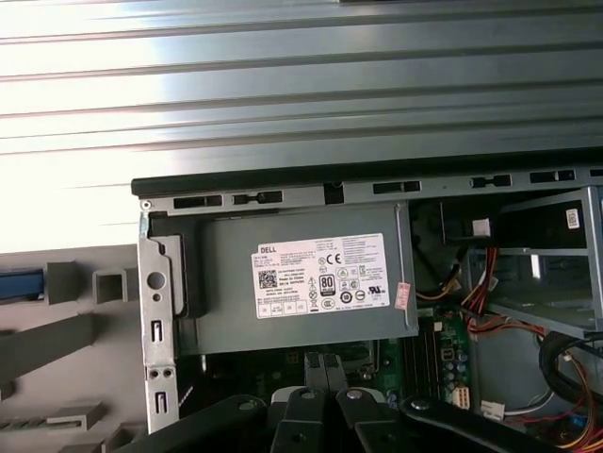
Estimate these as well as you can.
Range to the surface at 516,107?
[A] 39 centimeters
[B] 19 centimeters

A

If you stretched a string from the surface at 288,66 straight to the surface at 433,381, how long would it be?
[A] 69 centimeters
[B] 49 centimeters
[C] 34 centimeters
[D] 24 centimeters

C

Judging by depth only, is the surface at 344,313 nearer to the viewer than the surface at 288,66?
[A] No
[B] Yes

B

What distance is the surface at 293,202 from the camera at?
[A] 21 centimeters
[B] 32 centimeters
[C] 13 centimeters

A

Can you measure the surface at 341,152 to the surface at 293,202?
[A] 19 centimeters
[B] 30 centimeters

A

hey which is further back, the surface at 540,216 or the surface at 433,381
[A] the surface at 540,216
[B] the surface at 433,381

B

If you stretched a string from the surface at 344,313 straight to the surface at 516,107, how long would it be?
[A] 11 centimeters
[B] 32 centimeters
[C] 54 centimeters
[D] 19 centimeters

B

